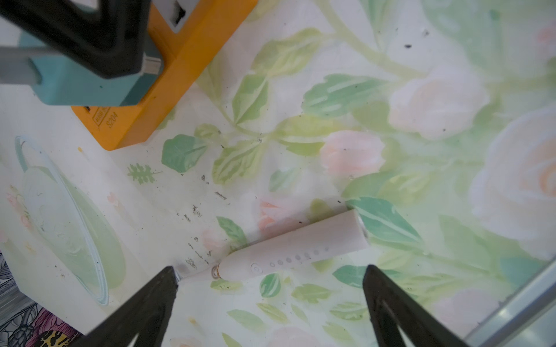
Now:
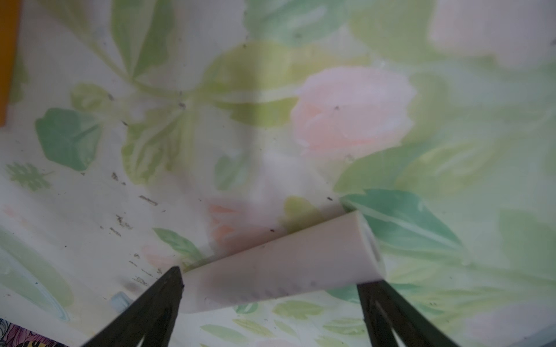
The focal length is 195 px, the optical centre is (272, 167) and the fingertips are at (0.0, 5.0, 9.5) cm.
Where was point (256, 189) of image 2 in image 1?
[294, 192]
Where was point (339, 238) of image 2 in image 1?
[343, 223]
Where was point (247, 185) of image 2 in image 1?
[289, 189]
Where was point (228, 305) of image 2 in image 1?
[267, 270]
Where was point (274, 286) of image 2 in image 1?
[302, 252]
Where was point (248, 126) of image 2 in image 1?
[295, 155]
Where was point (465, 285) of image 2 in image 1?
[428, 272]
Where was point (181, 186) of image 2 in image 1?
[246, 187]
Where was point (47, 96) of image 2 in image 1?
[180, 128]
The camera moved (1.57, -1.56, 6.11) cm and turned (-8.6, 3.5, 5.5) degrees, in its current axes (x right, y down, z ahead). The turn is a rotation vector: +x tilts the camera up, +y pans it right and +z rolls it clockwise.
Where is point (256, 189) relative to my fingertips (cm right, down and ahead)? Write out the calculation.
Match in image 1: (294, 192)
Lens distortion: small
Corrected for the turn = (294, 192) rotated by (8.6, -3.5, -5.5) degrees = (283, 161)
Shift in y = 161 - 189 = -28 px
Pixels from centre = 161 - 167 = -6 px
Depth = (focal length × move down - pixels from centre × move ahead) / shift = (195 × (-1.56) - (-6) × 6.11) / (-28) = (-304.2 - (-36.66)) / (-28) = -267.54 / (-28) = 9.6 cm
Right of the camera = (x - centre x) × depth / focal length = (256 - 272) × 9.6 / 195 = -0.8 cm
Down from the camera = (y - centre y) × depth / focal length = (189 - 167) × 9.6 / 195 = 1.1 cm
From the fingertips = (right, down, depth) - fingertips = (-0.8, 1.1, 9.6) - (0.0, 5.0, 9.5) = (-0.8, -3.9, 0.1) cm
Would closing now pinch that exact spot? no
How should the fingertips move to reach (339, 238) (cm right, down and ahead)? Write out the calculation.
Match in image 1: (343, 223)
Lens distortion: small
Corrected for the turn = (343, 223) rotated by (8.6, -3.5, -5.5) degrees = (331, 186)
Shift in y = 186 - 238 = -52 px
Pixels from centre = 186 - 167 = 19 px
Depth = (focal length × move down - pixels from centre × move ahead) / shift = (195 × (-1.56) - 19 × 6.11) / (-52) = (-304.2 - 116.09) / (-52) = -420.29 / (-52) = 8.1 cm
Right of the camera ≈ 2.8 cm
Down from the camera ≈ 2.7 cm
From the fingertips = (right, down, depth) - fingertips = (2.8, 2.7, 8.1) - (0.0, 5.0, 9.5) = (2.8, -2.3, -1.4) cm
Would closing now pinch that exact spot? no
